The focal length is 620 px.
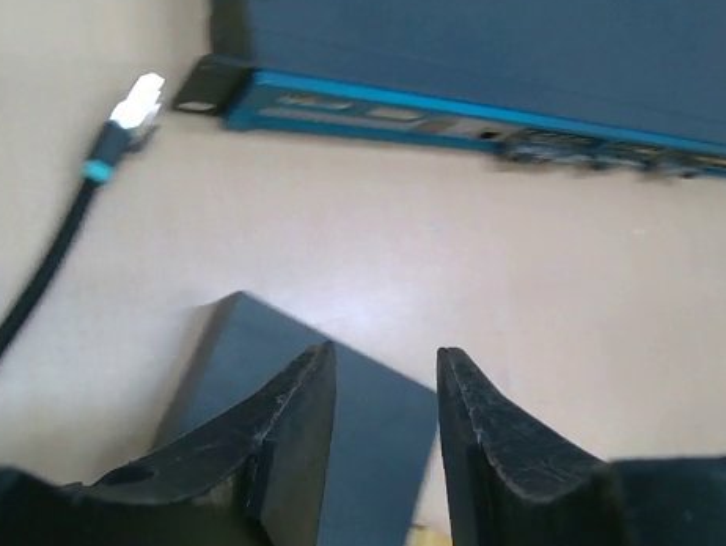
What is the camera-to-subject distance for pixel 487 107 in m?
0.273

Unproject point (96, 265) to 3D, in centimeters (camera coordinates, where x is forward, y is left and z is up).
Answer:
(21.8, 9.1, 0.3)

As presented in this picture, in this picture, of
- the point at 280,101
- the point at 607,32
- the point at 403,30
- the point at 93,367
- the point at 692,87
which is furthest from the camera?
the point at 692,87

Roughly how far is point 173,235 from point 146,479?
6.76 inches

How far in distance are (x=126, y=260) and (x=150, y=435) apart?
6.1 cm

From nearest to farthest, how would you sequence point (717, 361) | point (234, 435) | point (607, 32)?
1. point (234, 435)
2. point (607, 32)
3. point (717, 361)

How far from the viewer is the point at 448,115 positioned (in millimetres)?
268

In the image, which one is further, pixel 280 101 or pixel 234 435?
pixel 280 101

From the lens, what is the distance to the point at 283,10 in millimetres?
227

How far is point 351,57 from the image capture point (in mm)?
238

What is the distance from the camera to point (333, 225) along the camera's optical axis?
0.885ft

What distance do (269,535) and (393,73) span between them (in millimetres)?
207

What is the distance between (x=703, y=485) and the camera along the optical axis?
3.1cm

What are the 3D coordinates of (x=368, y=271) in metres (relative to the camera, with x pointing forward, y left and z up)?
(0.274, -0.003, 0.001)

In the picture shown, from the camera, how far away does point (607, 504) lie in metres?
0.032

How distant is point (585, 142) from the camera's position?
33.6 centimetres

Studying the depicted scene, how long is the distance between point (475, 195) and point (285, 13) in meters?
0.135

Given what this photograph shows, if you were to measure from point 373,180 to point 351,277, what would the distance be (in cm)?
4.9

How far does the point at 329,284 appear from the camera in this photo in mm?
263

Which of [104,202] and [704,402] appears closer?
[104,202]

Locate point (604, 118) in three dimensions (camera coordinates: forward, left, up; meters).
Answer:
(0.317, -0.127, 0.081)

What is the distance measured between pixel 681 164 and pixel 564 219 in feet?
0.360

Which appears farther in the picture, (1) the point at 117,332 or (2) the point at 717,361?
(2) the point at 717,361
